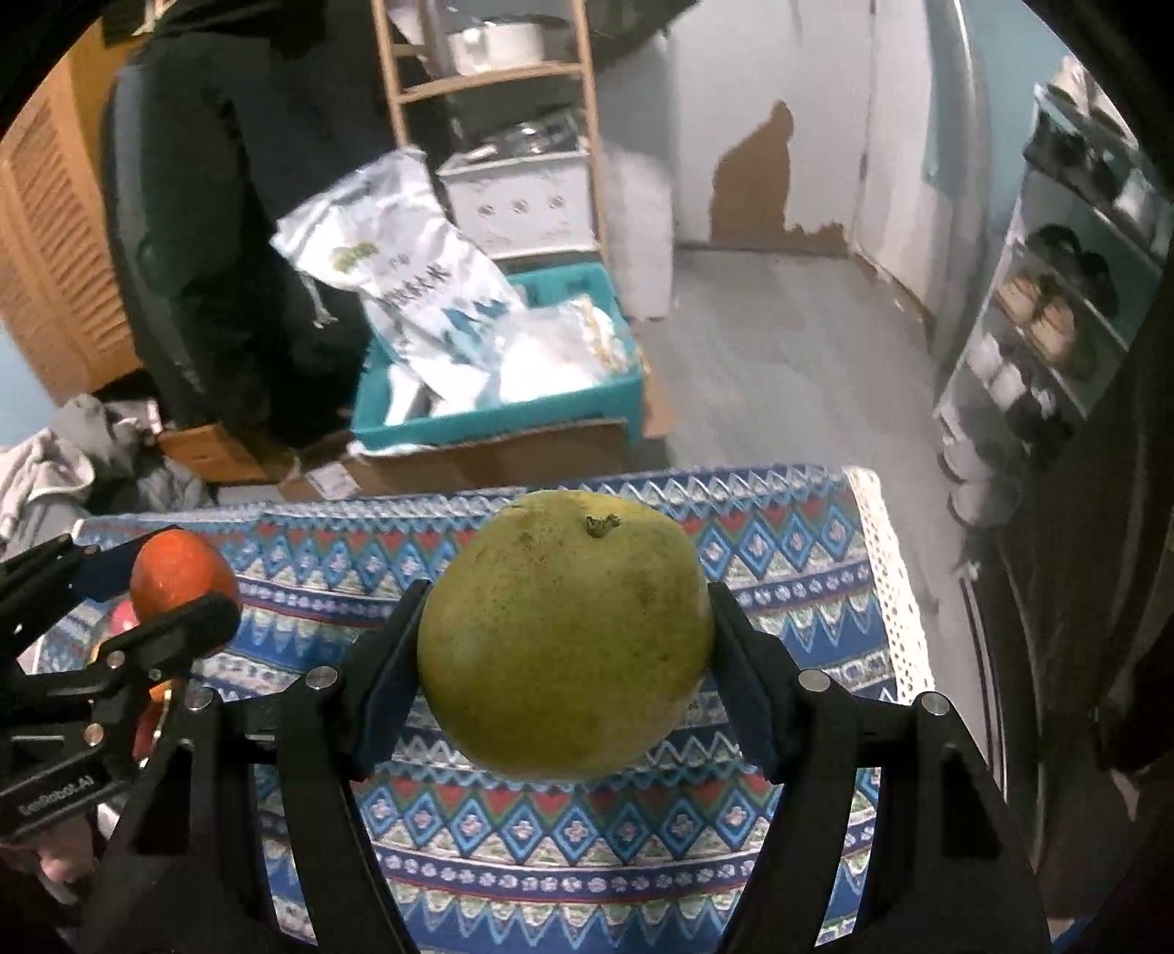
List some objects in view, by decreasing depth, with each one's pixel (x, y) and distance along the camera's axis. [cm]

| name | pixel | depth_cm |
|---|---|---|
| white storage box | [540, 204] | 58.7 |
| cardboard box | [589, 448] | 56.2 |
| teal plastic bin | [621, 397] | 50.4 |
| blue patterned tablecloth | [658, 854] | 21.5 |

